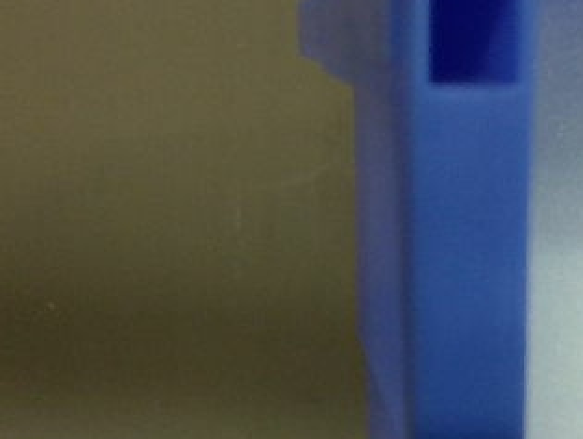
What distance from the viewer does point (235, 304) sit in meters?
0.330

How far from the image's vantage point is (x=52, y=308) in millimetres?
340

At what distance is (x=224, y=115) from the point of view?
315 millimetres

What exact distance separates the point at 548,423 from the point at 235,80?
0.526 feet

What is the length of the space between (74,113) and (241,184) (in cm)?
6.5

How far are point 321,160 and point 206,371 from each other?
95 mm

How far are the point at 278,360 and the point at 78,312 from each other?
3.10 inches

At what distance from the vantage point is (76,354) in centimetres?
34.3

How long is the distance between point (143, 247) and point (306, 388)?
0.271ft

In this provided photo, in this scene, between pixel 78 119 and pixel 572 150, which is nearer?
pixel 572 150

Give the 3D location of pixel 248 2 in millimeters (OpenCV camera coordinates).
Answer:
(-15, -76, 305)

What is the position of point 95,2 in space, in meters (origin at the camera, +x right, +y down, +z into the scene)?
(-0.069, -0.077, 0.311)

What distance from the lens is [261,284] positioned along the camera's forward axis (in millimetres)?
328

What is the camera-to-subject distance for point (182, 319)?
33.4 cm

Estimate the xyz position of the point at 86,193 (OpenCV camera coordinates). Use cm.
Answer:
(-7.6, -1.0, 32.8)

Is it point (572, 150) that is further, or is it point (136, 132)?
point (136, 132)

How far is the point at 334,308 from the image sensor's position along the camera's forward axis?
32.7cm

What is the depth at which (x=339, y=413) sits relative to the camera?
33.6cm

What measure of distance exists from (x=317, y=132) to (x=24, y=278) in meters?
0.126

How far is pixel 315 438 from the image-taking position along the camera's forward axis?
0.339 metres

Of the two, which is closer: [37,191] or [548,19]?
[548,19]
